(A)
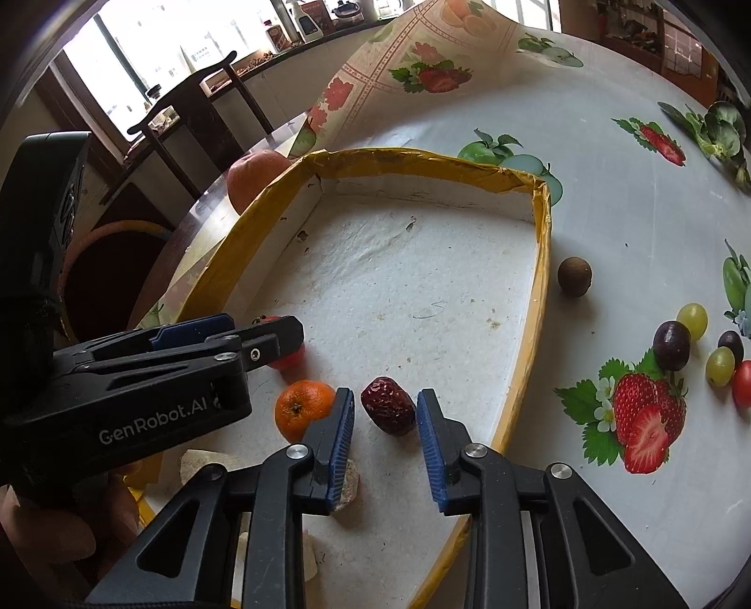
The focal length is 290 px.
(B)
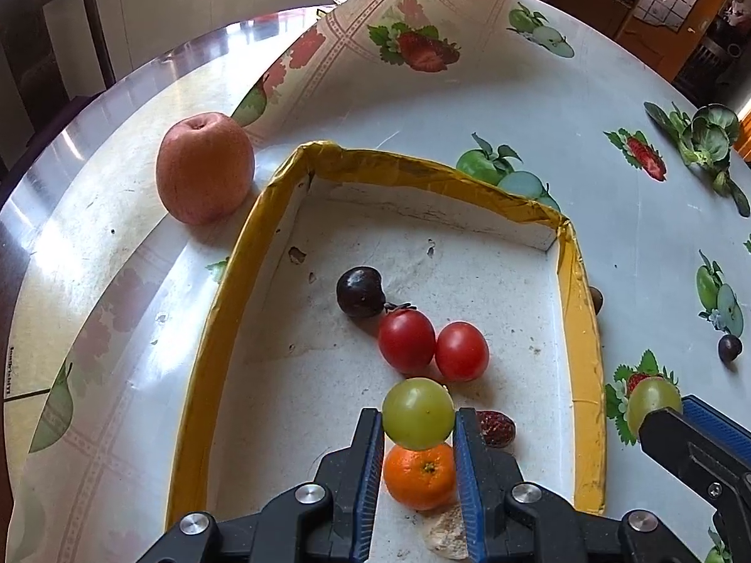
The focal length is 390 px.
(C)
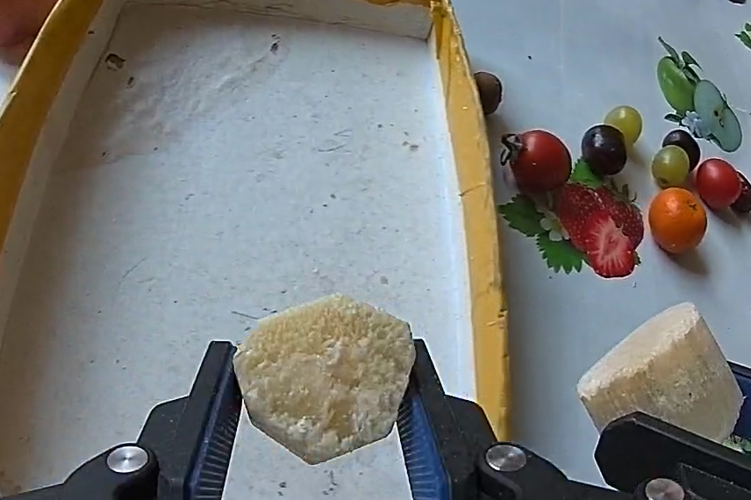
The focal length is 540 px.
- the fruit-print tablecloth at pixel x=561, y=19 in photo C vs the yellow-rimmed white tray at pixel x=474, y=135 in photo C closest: The yellow-rimmed white tray
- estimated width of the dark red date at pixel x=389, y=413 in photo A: 0.8 inches
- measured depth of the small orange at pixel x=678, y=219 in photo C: 9.3 inches
